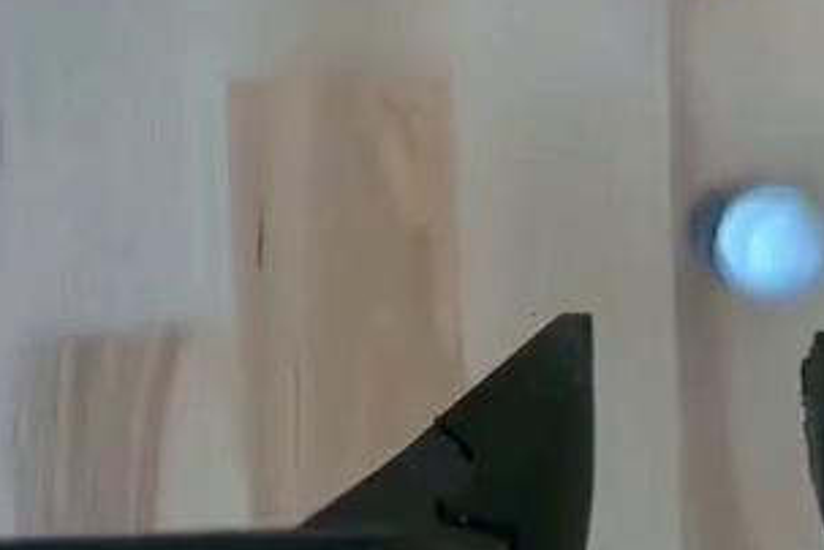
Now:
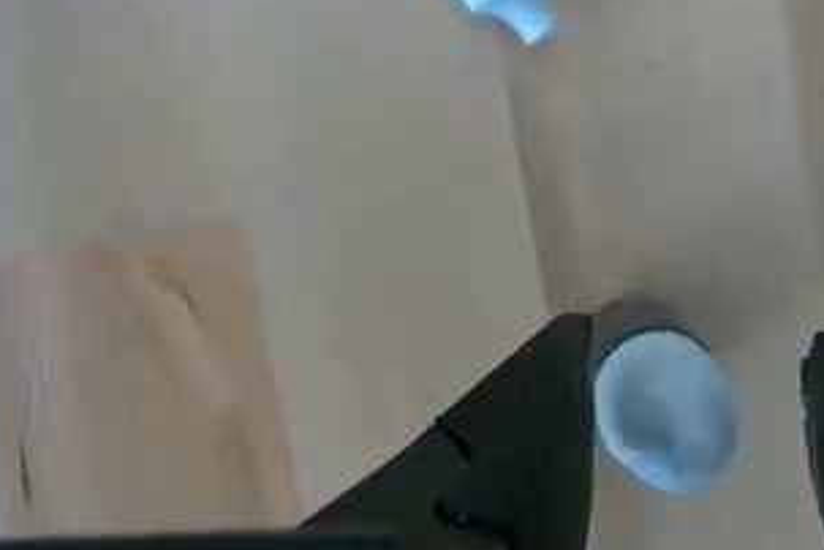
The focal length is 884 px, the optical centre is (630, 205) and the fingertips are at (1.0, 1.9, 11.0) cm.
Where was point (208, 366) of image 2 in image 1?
[407, 190]
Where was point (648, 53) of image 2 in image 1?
out of view
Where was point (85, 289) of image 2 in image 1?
[329, 108]
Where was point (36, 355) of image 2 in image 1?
[284, 156]
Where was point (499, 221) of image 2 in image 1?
[647, 106]
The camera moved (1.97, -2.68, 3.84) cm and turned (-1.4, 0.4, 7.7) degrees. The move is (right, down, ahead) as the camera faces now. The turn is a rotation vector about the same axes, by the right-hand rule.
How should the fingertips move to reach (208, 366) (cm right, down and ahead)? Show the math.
In image 1: (407, 190)
Lens distortion: small
Corrected for the turn = (407, 190) rotated by (1.4, -0.4, -7.7) degrees = (399, 199)
Shift in x = 399 - 208 = 191 px
Pixels from centre = 399 - 630 = -231 px
Depth = (focal length * move right - pixels from centre * move ahead) / shift = (884 * 1.97 - (-231) * 3.84) / 191 = (1741.48 - (-887.04)) / 191 = 2628.52 / 191 = 13.8 cm
Right of the camera = (x - centre x) * depth / focal length = (208 - 630) * 13.8 / 884 = -6.6 cm
Down from the camera = (y - centre y) * depth / focal length = (366 - 205) * 13.8 / 884 = 2.5 cm
Offset = (right, down, depth) - fingertips = (-6.6, 2.5, 13.8) - (1.0, 1.9, 11.0) = (-7.6, 0.6, 2.8) cm
Is that point where the fingertips would close? no
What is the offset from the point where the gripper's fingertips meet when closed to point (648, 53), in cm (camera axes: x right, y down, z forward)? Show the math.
In image 1: out of view, so can't triangulate
Estimated depth: about 13.9 cm
Right of the camera = (x - centre x) * depth / focal length = (648 - 630) * 13.9 / 884 = 0.3 cm
Down from the camera = (y - centre y) * depth / focal length = (53 - 205) * 13.9 / 884 = -2.4 cm
Offset = (right, down, depth) - fingertips = (0.3, -2.4, 13.9) - (1.0, 1.9, 11.0) = (-0.7, -4.3, 2.9) cm
Is that point where the fingertips would close? no
